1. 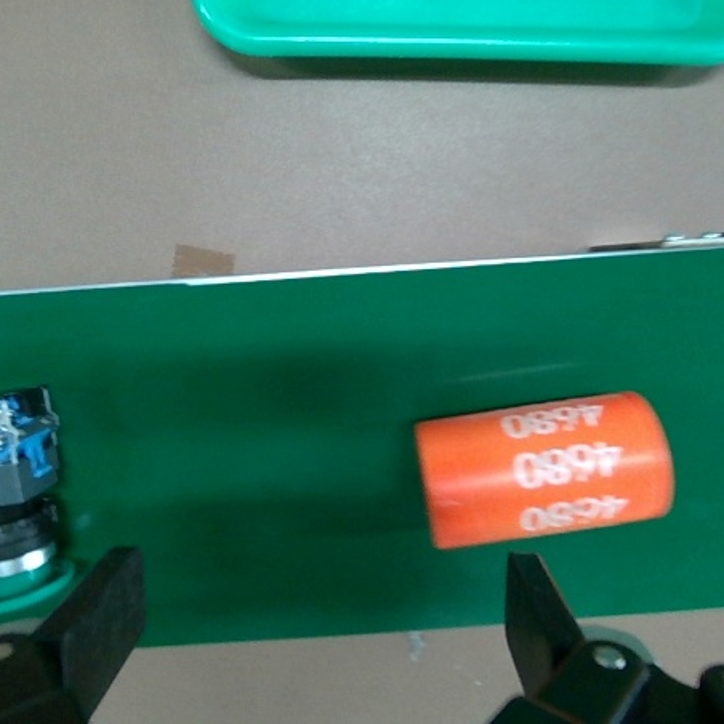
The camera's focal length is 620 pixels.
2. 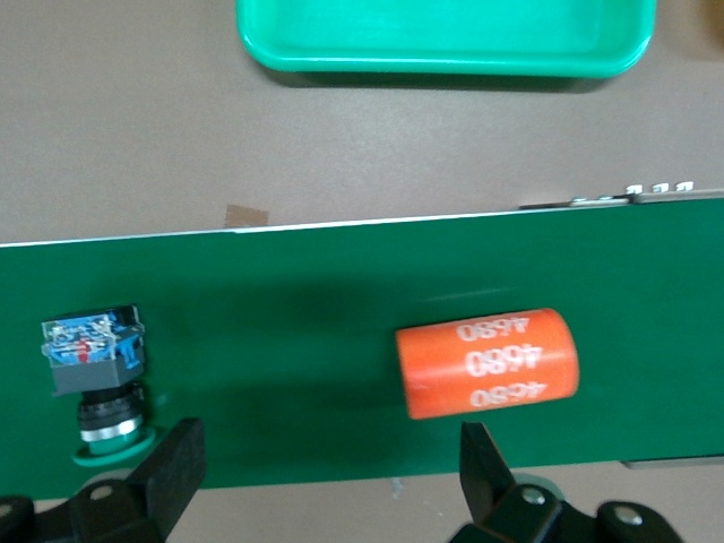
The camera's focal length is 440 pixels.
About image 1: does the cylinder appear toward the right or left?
Right
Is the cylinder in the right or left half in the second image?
Right
